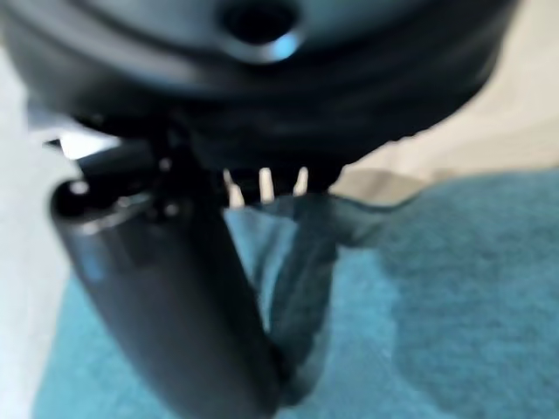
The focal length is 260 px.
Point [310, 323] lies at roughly 84 millimeters from the camera.
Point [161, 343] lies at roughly 61 millimeters from the camera.
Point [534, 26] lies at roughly 149 millimeters from the camera.
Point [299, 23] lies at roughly 41 millimeters from the camera.
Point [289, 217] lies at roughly 104 millimeters from the camera.
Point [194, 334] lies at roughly 62 millimeters from the camera.
